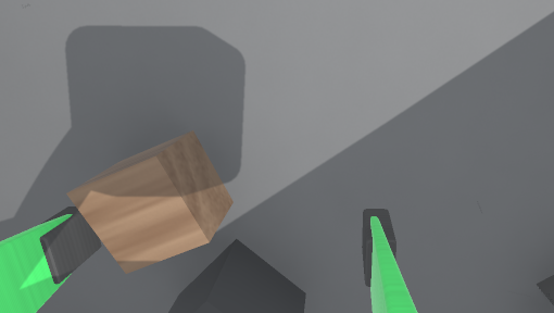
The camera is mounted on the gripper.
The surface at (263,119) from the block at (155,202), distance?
It's about 5.1 centimetres.

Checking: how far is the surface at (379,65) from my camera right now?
Looks like 14.2 centimetres.

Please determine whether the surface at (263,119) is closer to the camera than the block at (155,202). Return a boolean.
false

